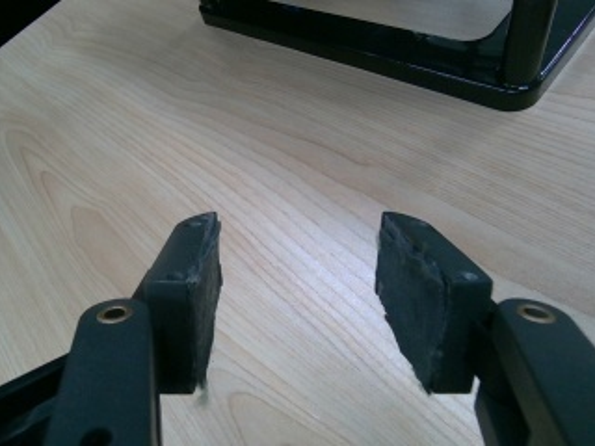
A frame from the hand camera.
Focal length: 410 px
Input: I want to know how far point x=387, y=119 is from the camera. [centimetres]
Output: 23.1 centimetres
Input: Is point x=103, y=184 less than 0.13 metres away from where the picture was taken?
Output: nope
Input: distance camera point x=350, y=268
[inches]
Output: 7.5 inches
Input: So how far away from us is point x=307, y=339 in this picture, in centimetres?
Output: 17.7 centimetres
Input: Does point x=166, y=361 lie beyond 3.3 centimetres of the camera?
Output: yep
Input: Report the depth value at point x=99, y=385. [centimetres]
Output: 5.1 centimetres
